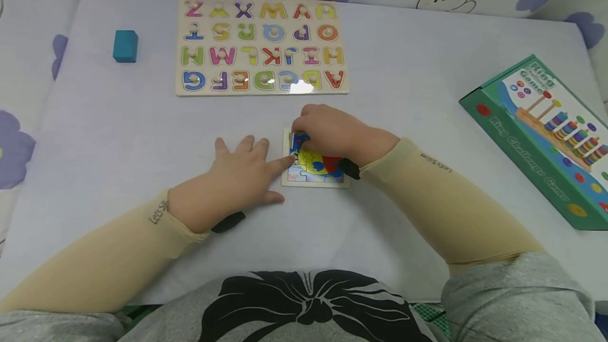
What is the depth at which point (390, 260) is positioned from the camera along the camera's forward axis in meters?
0.38

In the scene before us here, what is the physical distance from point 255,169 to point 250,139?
82 mm

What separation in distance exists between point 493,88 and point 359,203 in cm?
31.5

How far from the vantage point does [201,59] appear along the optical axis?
43.5 centimetres

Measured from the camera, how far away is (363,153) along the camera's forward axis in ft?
0.98

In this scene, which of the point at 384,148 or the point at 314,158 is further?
the point at 314,158

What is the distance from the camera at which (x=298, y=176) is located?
39.7cm

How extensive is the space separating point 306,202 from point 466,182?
21.2 centimetres

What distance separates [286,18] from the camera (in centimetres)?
47.1

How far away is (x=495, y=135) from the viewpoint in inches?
17.27

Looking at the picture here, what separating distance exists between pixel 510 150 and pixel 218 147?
1.606ft

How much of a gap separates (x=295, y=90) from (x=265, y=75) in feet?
0.20

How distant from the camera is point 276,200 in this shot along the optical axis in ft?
1.18

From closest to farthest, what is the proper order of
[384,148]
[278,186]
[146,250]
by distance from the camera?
[146,250], [384,148], [278,186]

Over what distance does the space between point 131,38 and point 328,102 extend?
36.0cm

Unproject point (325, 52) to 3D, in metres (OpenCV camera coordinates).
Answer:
(0.049, -0.241, 0.458)

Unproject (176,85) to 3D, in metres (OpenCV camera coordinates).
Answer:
(-0.209, -0.161, 0.422)

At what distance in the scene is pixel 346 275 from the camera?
0.963ft

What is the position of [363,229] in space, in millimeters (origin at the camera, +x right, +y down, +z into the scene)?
(100, 103, 386)

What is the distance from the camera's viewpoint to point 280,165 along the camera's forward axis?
0.36 m

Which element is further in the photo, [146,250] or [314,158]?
[314,158]

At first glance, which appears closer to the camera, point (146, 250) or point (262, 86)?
point (146, 250)

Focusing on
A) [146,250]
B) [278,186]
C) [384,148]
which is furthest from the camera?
[278,186]
